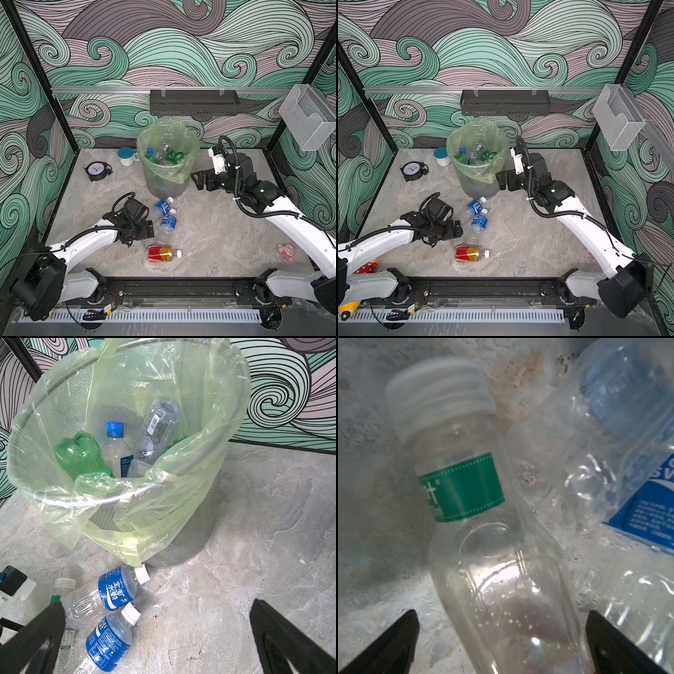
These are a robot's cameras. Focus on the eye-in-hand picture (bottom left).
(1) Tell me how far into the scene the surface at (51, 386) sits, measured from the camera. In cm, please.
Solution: 25.2 cm
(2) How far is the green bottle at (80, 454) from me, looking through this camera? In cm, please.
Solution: 26.1 cm
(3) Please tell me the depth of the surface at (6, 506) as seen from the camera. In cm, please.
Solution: 56.7 cm
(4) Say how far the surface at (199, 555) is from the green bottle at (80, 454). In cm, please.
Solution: 28.0 cm
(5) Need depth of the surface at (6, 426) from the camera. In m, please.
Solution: 0.579 m
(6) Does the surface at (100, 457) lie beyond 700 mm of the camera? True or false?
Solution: False
